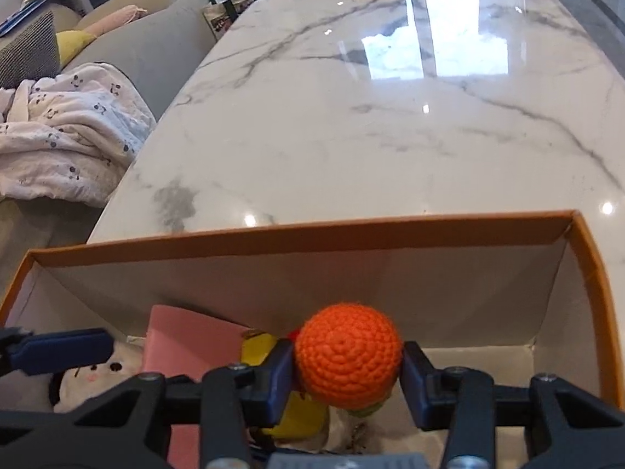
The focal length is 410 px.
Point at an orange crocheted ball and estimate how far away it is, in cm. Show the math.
Location: (348, 347)
Edges: (337, 407), (357, 304)
Size in the image = sqrt((357 - 337)**2 + (407 - 304)**2) = 105 px
Real size ~ 3.4 cm
Depth = focal length * real size / size in the image = 410 * 3.4 / 105 = 13.3 cm
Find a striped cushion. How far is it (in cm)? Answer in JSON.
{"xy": [31, 55], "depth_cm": 66.7}
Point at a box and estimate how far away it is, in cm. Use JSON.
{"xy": [503, 295], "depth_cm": 17.1}
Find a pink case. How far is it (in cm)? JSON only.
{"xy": [186, 342], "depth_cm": 19.7}
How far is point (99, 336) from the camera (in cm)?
17.2
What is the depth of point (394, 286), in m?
0.175
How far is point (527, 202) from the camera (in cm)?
27.4
